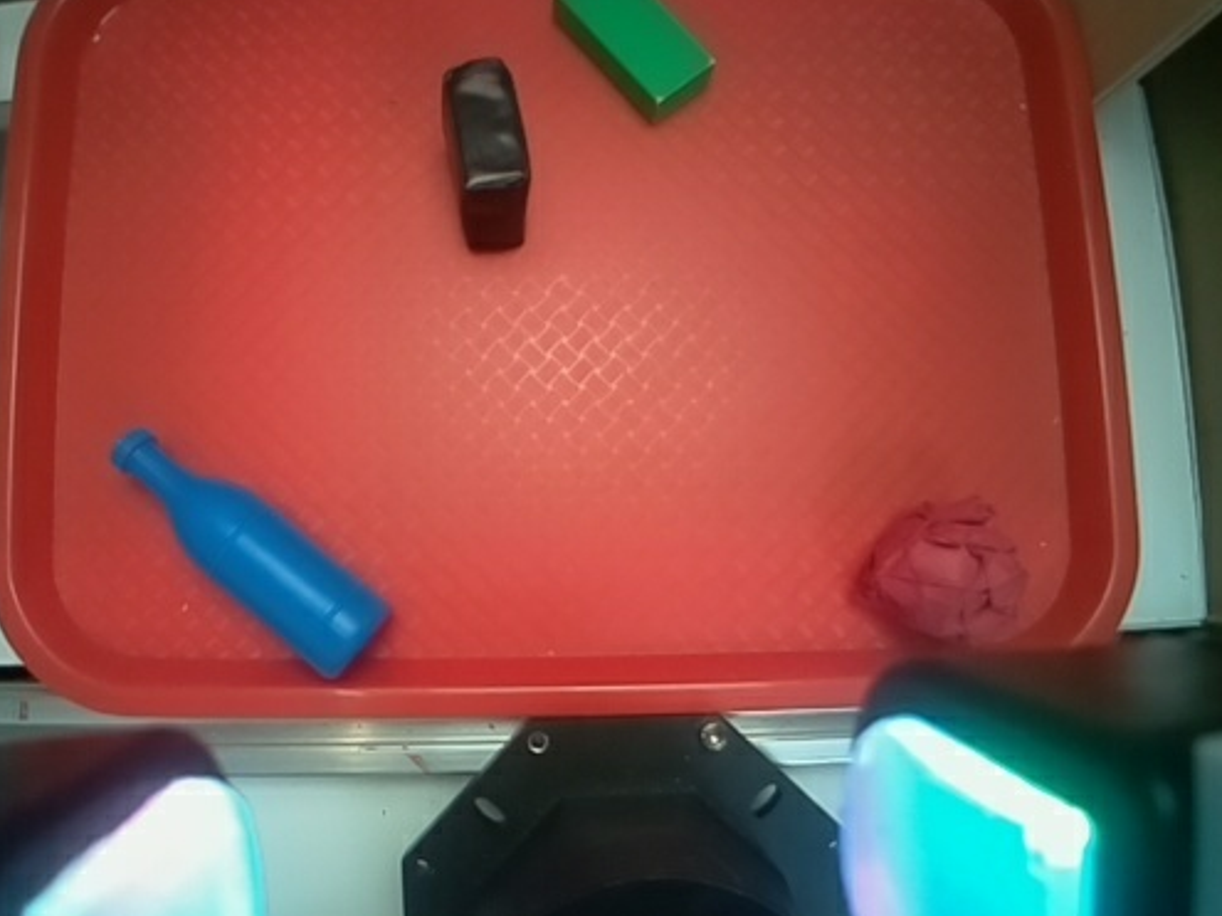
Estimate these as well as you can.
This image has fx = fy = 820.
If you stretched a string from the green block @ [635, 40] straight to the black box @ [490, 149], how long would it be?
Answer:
9cm
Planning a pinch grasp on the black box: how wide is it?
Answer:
2cm
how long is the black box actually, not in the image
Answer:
6cm
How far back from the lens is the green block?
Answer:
29cm
